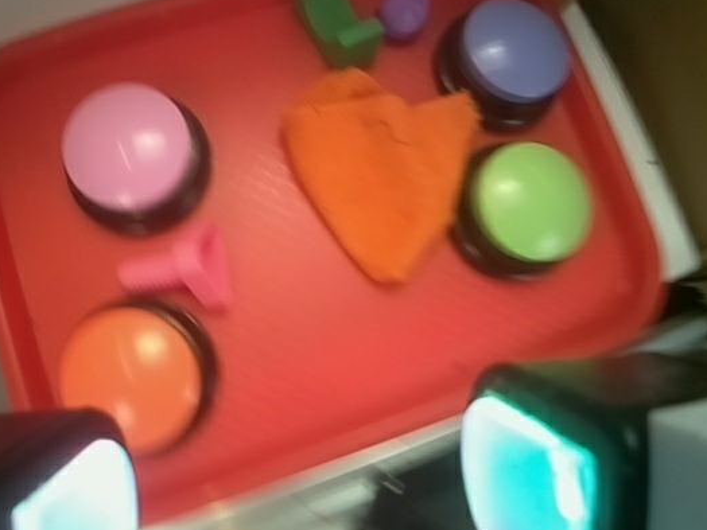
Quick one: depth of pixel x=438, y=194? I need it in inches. About 11.3 inches
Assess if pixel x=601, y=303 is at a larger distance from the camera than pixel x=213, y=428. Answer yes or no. Yes
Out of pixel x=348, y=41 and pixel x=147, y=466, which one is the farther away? Pixel x=348, y=41
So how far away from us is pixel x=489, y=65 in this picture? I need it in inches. About 11.5 inches
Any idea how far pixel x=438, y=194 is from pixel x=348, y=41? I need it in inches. About 4.5 inches
